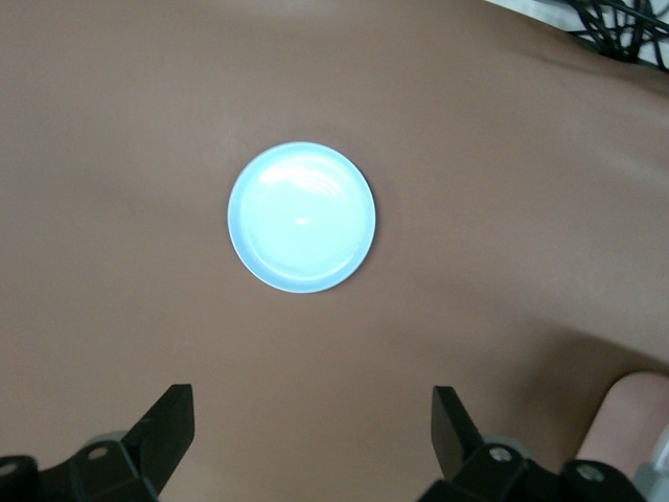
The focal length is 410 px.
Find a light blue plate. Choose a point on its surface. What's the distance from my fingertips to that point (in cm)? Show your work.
Where the fingertips would meet: pixel (312, 408), depth ≈ 16.4 cm
Light blue plate: pixel (300, 208), depth ≈ 51.2 cm
Ahead = object depth - fingertip depth = 51.2 - 16.4 = 34.8 cm
Right of the fingertips ≈ -3.7 cm
Down from the fingertips ≈ -12.1 cm
Total distance = sqrt(ahead^2 + right^2 + down^2) = sqrt(34.8^2 + (-3.7)^2 + (-12.1)^2) = 37.0 cm
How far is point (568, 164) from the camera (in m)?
0.480
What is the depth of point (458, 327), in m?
0.510
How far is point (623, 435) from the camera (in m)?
0.425
